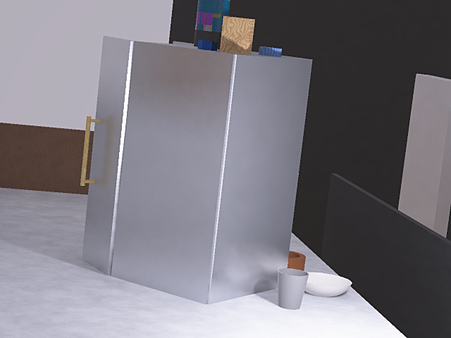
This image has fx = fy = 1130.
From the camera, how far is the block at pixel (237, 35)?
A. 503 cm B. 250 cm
B

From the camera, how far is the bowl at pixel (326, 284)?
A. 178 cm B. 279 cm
B

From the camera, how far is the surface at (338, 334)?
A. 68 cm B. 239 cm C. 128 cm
B

